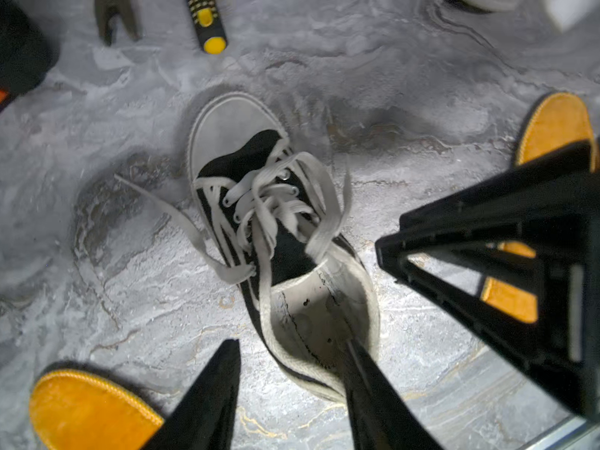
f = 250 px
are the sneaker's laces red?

No, they're whitish.

distance from camera to the surface at (539,409) in cm? Digits only.

26.0

Depth reading at the shoe near (270,218) in cm? Digits only.

14.3

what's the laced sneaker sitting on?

The sneaker is on a grey marbled surface.

Estimate how far from the lens the surface at (523,121) is. I need it in cm. Digits only.

25.2

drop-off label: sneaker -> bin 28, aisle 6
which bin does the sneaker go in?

The sneaker goes in bin 28.

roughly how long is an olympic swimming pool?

50 metres

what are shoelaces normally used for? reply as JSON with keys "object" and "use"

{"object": "shoelaces", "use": "tightening and fastening a shoe on the foot"}

